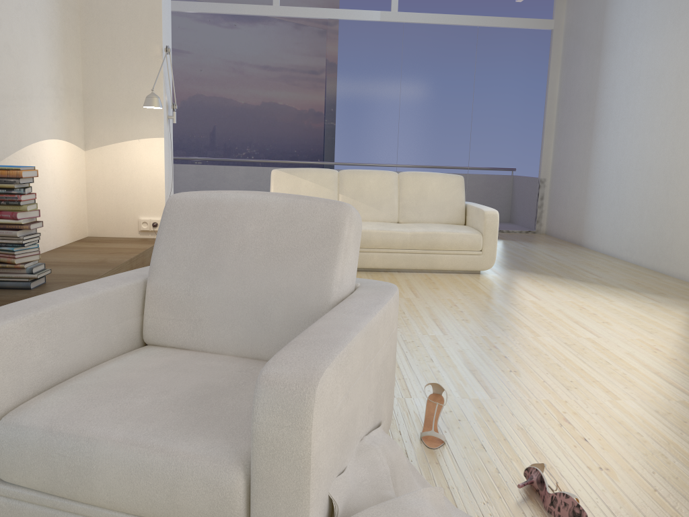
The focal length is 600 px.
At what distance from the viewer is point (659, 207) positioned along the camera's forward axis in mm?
5672

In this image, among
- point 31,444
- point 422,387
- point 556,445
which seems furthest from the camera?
point 422,387

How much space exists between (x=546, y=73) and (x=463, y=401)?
22.3ft

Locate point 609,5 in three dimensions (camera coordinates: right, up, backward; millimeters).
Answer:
(2987, 2851, -6715)

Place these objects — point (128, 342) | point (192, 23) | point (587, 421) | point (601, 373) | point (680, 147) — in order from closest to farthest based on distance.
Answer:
point (128, 342), point (587, 421), point (601, 373), point (680, 147), point (192, 23)

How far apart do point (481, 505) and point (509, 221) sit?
705 centimetres

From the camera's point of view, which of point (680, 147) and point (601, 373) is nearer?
point (601, 373)

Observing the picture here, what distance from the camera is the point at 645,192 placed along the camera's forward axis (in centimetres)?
591

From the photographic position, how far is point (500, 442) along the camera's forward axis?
2109 millimetres

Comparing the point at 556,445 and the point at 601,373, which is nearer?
the point at 556,445

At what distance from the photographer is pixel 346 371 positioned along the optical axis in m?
1.29

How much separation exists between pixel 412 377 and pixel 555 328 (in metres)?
1.33

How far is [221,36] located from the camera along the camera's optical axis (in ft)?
41.5

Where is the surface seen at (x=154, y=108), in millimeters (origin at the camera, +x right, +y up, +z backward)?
(-1551, 1227, -4868)

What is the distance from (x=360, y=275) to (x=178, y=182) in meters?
5.09

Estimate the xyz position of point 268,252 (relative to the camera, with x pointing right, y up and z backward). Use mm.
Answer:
(-222, 19, -1751)

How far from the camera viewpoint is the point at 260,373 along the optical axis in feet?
3.82

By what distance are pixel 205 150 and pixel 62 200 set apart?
318 inches

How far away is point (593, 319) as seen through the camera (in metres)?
3.84

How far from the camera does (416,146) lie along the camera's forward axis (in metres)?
8.14

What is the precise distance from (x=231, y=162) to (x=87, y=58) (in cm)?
801

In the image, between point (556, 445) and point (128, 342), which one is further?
point (556, 445)

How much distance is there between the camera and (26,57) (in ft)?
14.0
